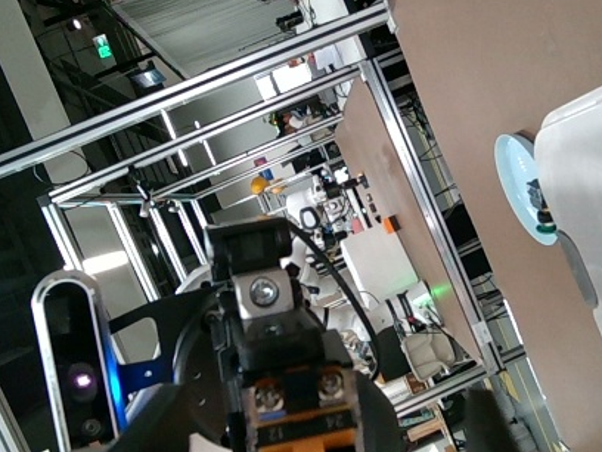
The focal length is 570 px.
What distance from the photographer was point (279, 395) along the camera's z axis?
0.540 ft

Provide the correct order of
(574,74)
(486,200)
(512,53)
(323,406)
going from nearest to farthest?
(323,406)
(574,74)
(512,53)
(486,200)

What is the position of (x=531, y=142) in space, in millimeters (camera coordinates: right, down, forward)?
(332, -120, 786)

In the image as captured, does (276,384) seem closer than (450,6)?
Yes

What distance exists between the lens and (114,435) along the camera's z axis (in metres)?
0.268

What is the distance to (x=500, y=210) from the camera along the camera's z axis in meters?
1.059

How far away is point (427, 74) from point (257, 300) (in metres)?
1.073

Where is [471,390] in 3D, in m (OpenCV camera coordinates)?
(0.044, 0.042, 0.145)

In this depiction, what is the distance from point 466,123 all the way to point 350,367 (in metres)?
0.948

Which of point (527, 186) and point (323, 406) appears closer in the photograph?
point (323, 406)

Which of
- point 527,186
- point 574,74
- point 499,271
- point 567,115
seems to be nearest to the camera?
point 567,115

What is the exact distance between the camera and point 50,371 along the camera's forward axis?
0.269 m

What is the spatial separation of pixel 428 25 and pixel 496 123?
25.3 centimetres

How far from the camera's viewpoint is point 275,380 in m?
0.167

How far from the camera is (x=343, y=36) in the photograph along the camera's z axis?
1296mm

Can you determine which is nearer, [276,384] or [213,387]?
[276,384]

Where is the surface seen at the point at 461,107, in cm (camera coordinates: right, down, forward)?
(29.9, -22.2, 103.1)

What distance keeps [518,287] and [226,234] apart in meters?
1.076

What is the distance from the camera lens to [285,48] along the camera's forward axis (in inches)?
51.80

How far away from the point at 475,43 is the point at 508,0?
0.160 meters

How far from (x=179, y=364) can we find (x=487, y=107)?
757 millimetres

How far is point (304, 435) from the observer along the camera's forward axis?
16.0 centimetres

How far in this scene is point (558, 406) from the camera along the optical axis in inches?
48.52
